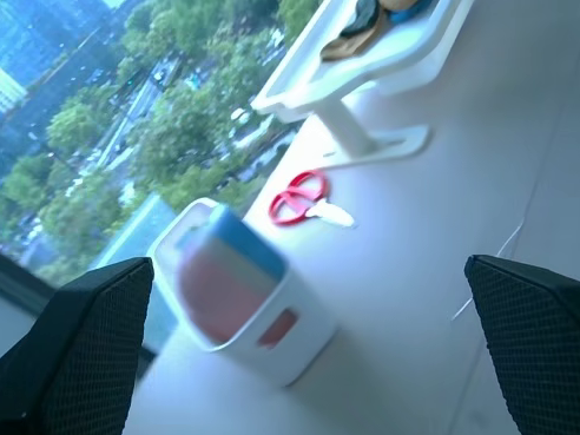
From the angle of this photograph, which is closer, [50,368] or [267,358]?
[50,368]

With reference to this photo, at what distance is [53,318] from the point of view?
6.8cm

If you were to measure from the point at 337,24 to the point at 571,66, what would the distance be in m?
0.304

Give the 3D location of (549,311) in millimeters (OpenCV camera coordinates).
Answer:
(41, 15, 75)

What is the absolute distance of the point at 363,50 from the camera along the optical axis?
20.45 inches

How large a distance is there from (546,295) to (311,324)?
30.1 cm

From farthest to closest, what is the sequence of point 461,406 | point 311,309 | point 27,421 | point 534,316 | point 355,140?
point 355,140 → point 311,309 → point 461,406 → point 534,316 → point 27,421

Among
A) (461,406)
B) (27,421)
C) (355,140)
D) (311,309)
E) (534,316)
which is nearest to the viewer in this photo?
(27,421)

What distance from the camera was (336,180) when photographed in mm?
540

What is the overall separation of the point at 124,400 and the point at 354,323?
302 millimetres

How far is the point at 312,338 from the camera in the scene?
36.5 cm

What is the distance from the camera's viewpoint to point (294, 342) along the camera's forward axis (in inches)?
14.26

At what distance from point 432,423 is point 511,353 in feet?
0.691

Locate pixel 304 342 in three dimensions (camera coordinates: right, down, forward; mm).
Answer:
(11, 99, 364)

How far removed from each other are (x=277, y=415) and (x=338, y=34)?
0.430 meters

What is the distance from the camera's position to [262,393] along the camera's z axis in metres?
0.381

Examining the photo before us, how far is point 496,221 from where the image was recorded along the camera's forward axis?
13.48 inches

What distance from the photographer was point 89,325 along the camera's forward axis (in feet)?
0.218

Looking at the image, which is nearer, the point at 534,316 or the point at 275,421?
the point at 534,316

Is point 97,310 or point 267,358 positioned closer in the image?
point 97,310

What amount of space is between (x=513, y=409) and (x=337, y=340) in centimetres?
28.7

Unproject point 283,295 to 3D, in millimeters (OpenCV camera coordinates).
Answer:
(-5, 60, 353)

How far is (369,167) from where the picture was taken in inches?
19.97
